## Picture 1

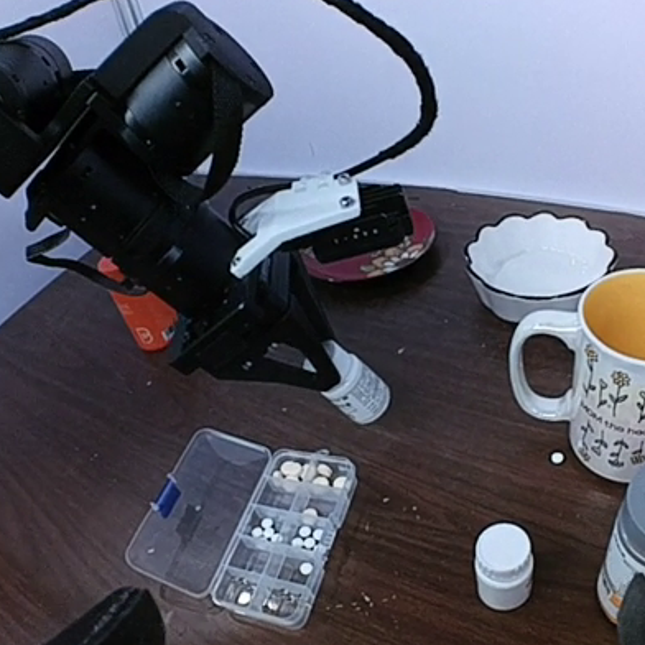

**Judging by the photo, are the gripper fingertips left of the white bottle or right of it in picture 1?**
left

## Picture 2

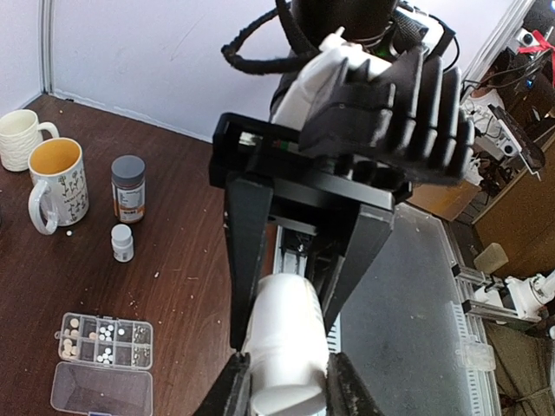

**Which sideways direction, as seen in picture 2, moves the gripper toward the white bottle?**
left

